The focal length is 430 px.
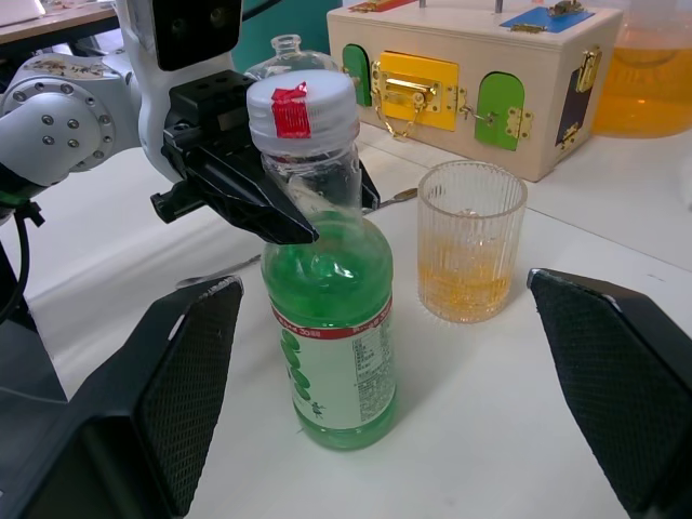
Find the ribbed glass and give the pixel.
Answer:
(470,243)

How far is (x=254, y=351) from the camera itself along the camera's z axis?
29.9 cm

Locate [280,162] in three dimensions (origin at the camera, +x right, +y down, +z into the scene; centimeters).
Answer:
(-2.2, -3.1, 14.3)

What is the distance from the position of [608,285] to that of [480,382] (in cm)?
20.3

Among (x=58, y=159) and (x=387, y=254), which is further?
(x=58, y=159)

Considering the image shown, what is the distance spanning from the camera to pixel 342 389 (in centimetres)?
21.1

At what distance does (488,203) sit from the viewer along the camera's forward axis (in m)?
0.285

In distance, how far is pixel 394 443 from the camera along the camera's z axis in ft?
0.793

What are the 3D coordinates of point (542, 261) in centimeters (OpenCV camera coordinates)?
(15.8, 0.6, 34.0)

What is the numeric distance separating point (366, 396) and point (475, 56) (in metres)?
0.342

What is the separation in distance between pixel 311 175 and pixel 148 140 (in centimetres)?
9.9

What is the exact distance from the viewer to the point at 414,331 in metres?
0.303

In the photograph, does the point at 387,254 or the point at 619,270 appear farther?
the point at 619,270

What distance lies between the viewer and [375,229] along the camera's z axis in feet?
0.620

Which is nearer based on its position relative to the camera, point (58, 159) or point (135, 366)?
point (135, 366)

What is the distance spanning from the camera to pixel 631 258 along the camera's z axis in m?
0.331

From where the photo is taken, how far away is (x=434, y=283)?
0.974ft

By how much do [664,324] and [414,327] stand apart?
0.790ft
